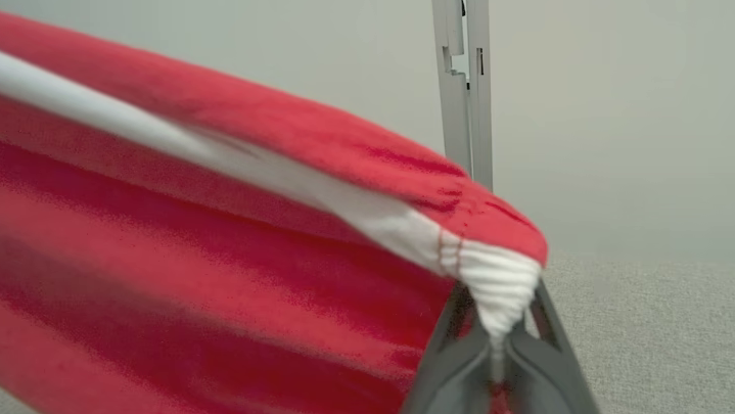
Which object, pixel (106, 0) or pixel (589, 248), has more distance to the camera?
=> Pixel (106, 0)
Check the photo: how much farther is pixel (280, 79) than pixel (568, 83)? No need to be exact.
=> 213 mm
Tell me the distance from the viewpoint to pixel (518, 316). No need to be exact.
=> 80 mm
I'd like the distance from the camera to pixel (633, 69). No need to be exact.
=> 586 mm
